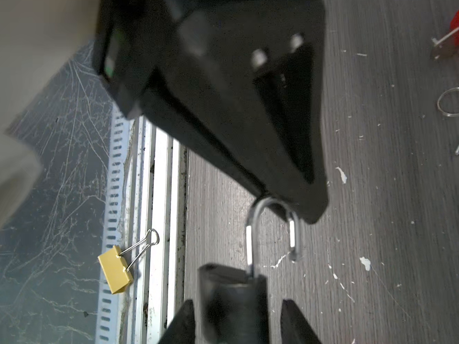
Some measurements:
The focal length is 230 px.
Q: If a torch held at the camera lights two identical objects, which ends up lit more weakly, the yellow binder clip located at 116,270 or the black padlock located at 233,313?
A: the yellow binder clip
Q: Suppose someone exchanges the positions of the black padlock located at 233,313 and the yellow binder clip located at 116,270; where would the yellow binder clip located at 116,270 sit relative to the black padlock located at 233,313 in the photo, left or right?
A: right
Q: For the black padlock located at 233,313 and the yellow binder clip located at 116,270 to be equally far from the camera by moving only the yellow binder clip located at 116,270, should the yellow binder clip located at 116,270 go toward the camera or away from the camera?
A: toward the camera
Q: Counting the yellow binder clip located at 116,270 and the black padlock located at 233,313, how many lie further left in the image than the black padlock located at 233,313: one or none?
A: one
